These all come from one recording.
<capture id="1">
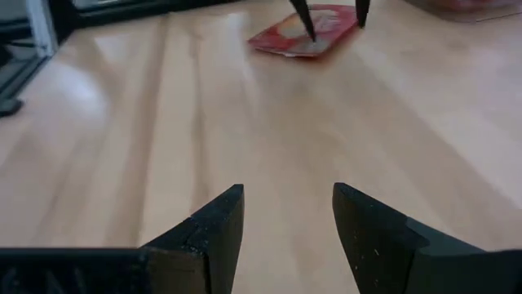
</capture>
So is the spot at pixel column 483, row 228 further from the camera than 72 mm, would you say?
yes
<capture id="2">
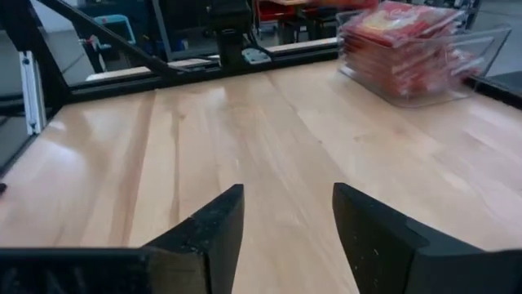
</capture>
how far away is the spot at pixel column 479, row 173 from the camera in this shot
283 mm
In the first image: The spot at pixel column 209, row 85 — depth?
300 mm
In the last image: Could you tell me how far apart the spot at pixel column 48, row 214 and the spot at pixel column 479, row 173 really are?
468 mm
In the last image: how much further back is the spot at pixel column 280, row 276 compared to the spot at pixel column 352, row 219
121 mm
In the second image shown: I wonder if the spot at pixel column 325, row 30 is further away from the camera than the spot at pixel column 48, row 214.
yes
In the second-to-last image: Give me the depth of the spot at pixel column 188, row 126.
250 mm
